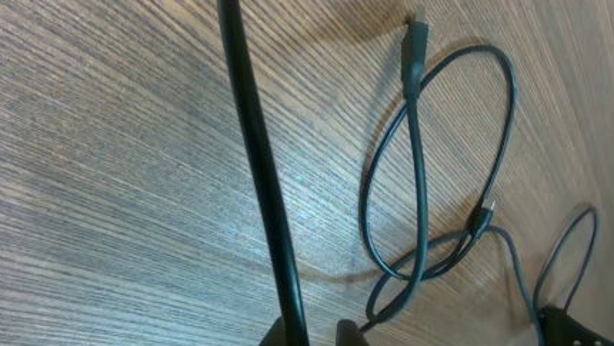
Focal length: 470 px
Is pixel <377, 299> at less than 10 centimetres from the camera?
no
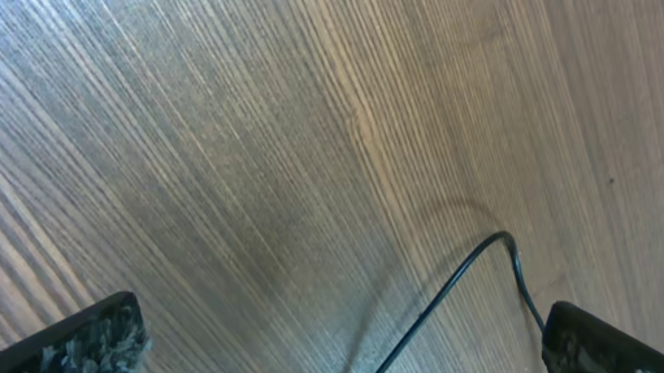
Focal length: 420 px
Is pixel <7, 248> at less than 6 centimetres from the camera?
no
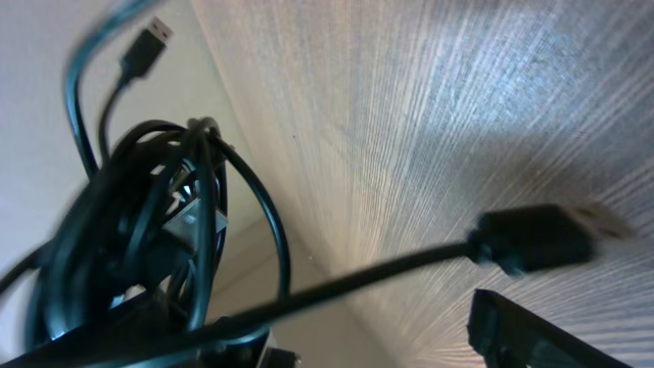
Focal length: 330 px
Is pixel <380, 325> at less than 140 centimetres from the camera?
yes
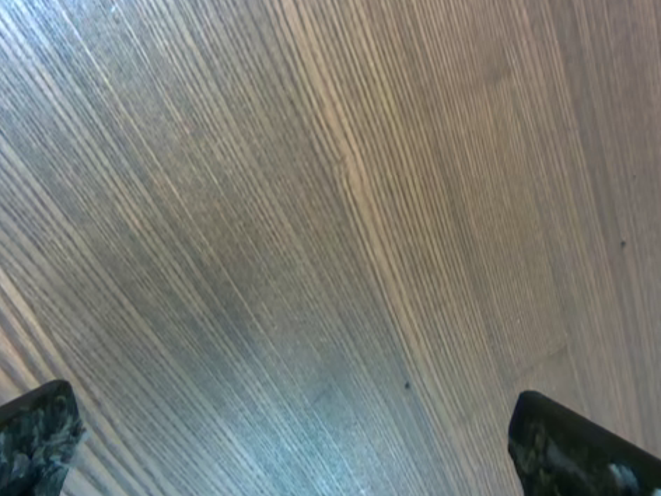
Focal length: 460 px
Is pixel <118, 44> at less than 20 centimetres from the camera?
yes
